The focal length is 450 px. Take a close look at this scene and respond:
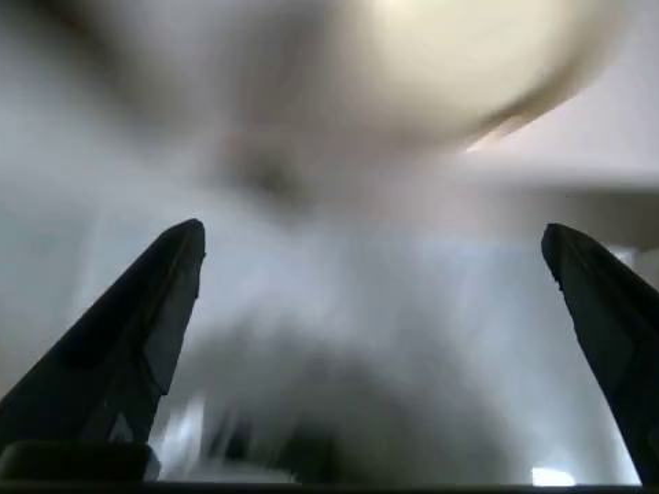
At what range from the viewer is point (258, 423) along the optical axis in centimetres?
73.1

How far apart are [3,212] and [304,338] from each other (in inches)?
18.80

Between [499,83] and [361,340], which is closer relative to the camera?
[499,83]

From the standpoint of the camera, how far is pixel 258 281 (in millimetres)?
750

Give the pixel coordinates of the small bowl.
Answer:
(470, 55)

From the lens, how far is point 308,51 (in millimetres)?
320

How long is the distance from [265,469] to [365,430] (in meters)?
0.176

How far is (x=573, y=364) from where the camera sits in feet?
2.070

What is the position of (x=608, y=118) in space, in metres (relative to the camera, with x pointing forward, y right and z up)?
(0.268, 0.171, 0.079)

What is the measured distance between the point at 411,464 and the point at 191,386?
1.240 feet

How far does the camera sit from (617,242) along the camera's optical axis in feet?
1.691

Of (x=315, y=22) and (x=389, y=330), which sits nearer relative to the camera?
(x=315, y=22)

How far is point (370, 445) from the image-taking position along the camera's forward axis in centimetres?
68.9

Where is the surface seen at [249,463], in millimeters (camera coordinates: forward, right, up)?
(729, -128, -349)

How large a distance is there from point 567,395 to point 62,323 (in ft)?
2.677

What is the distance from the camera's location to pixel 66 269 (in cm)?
78.0

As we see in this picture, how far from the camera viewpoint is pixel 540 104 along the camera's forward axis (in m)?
0.281
